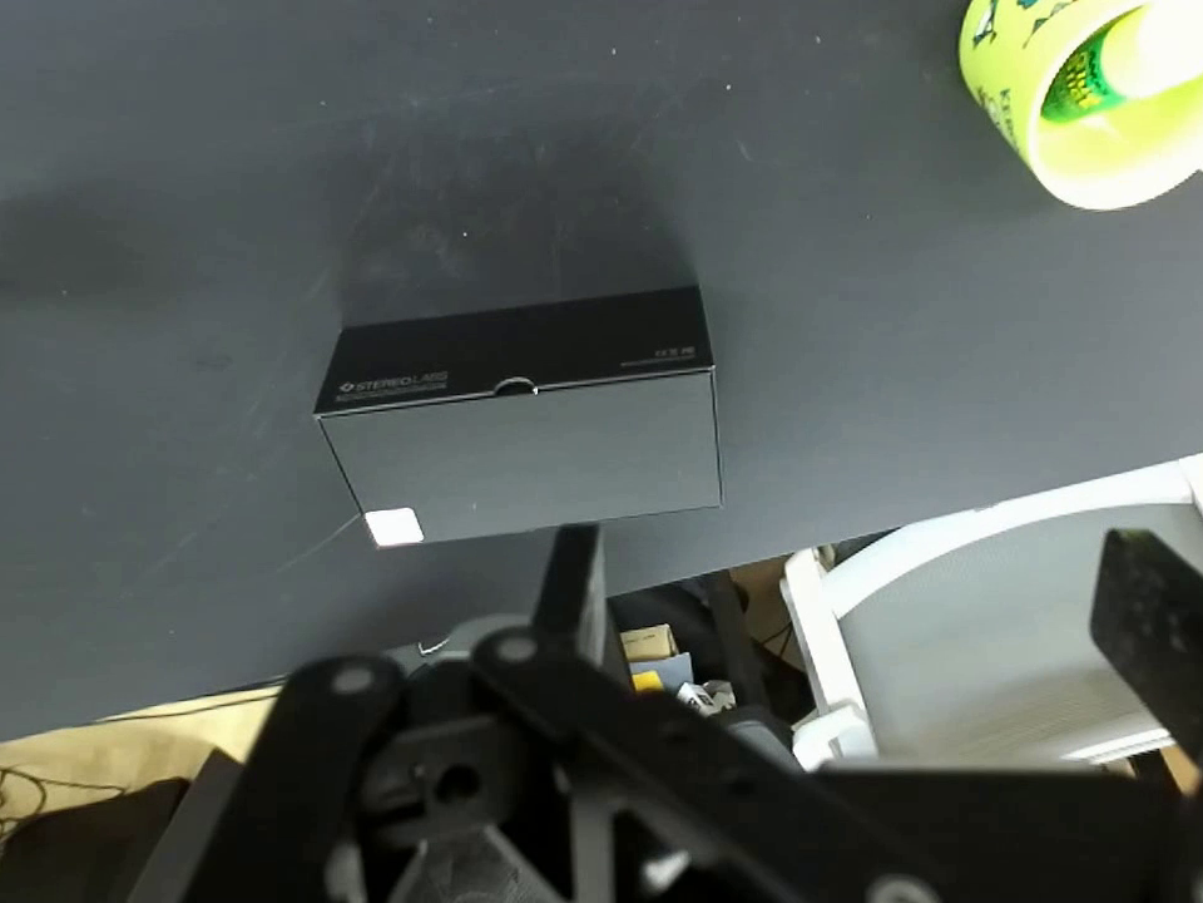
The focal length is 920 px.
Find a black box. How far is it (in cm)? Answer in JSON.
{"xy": [519, 418], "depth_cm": 46.6}
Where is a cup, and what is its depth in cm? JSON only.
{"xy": [1109, 158], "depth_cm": 39.7}
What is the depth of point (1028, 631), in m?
1.050
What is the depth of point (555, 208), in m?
0.476
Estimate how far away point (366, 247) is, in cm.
48.0
